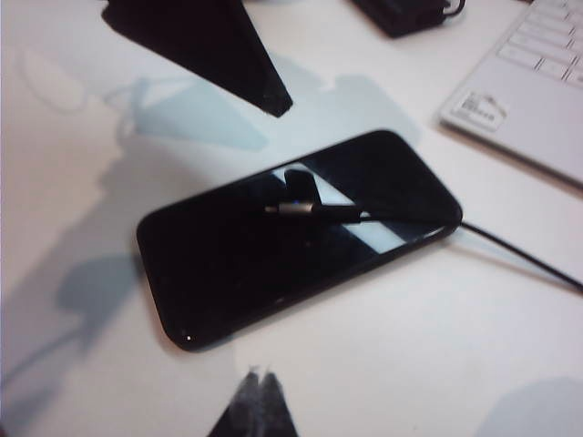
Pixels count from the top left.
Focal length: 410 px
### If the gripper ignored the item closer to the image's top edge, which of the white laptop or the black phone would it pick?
the black phone

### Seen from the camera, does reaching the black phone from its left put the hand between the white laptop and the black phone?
no

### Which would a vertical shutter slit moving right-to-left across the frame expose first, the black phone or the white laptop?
the white laptop

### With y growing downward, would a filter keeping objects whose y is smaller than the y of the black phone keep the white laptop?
yes

